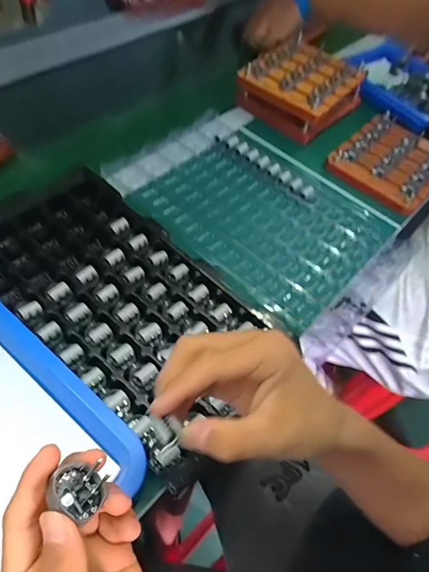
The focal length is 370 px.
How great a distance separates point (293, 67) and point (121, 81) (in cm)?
58.6

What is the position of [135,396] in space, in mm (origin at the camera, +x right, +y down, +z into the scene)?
(-72, 102, 319)

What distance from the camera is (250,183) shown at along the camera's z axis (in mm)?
568

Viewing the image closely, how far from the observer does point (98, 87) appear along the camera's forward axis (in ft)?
3.660

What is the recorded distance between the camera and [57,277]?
1.262 feet

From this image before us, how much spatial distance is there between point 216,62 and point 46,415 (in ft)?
2.988

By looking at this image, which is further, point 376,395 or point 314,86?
point 376,395

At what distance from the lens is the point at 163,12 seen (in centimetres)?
92.8

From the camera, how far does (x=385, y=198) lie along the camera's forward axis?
1.990 feet

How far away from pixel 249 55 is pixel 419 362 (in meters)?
0.719

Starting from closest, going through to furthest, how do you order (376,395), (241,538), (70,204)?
1. (241,538)
2. (70,204)
3. (376,395)

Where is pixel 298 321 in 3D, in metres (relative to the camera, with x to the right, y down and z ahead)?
(0.090, 0.044, 0.422)

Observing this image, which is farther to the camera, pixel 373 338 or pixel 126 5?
pixel 126 5

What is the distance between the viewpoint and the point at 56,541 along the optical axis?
0.468 ft

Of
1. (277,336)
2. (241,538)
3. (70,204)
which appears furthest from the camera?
(70,204)

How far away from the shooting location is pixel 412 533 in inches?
11.65

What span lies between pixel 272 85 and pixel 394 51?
337 millimetres

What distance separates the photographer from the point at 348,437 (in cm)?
23.1

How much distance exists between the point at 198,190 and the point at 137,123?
80.2 centimetres

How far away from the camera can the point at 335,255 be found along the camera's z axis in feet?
1.632

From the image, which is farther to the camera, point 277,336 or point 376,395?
point 376,395

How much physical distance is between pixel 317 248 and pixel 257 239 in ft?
0.263

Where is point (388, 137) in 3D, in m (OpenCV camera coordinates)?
(0.273, -0.228, 0.690)
